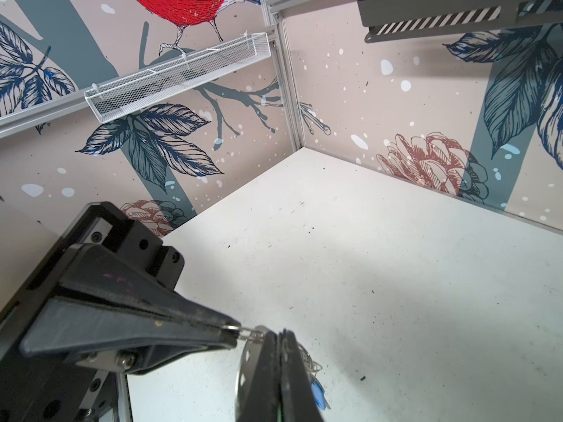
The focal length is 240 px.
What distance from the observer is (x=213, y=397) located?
1.186 ft

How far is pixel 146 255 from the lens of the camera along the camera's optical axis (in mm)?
158

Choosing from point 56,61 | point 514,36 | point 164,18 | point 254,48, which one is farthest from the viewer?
point 254,48

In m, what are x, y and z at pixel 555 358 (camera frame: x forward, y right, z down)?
(0.300, 0.341, 0.173)

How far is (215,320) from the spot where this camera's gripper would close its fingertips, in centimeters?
2.7

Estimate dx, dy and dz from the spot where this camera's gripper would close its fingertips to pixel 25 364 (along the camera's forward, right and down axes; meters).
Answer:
(0.000, -0.101, 0.009)

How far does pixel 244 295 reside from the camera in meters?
0.478

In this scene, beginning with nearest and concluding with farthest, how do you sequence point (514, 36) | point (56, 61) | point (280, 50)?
point (514, 36) → point (56, 61) → point (280, 50)

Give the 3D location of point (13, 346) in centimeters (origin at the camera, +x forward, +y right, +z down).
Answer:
(9.2, -10.4, 4.9)

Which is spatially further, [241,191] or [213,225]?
[241,191]

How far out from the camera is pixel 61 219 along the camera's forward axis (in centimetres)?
59.9

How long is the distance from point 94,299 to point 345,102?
72.0 cm

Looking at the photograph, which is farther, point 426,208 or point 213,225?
point 213,225

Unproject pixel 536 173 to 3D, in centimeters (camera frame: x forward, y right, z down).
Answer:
(43.1, 46.3, -6.5)

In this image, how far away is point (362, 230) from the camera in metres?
0.526

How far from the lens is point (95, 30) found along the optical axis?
50.9 cm

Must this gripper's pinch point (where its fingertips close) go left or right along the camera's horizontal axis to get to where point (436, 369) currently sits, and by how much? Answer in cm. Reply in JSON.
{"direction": "right", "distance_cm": 20.8}

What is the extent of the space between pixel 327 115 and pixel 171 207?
0.568 metres

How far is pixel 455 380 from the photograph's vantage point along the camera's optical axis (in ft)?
1.012

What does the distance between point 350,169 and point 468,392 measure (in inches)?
20.52

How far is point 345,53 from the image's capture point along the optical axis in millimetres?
606

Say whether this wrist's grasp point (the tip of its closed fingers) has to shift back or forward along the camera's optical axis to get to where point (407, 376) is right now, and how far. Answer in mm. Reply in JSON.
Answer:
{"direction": "forward", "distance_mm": 227}

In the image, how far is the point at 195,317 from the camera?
3.94 inches

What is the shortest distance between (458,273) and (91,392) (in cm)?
48.9

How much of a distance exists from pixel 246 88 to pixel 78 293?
759 mm

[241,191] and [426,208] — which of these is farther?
[241,191]

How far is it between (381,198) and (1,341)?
1.999 ft
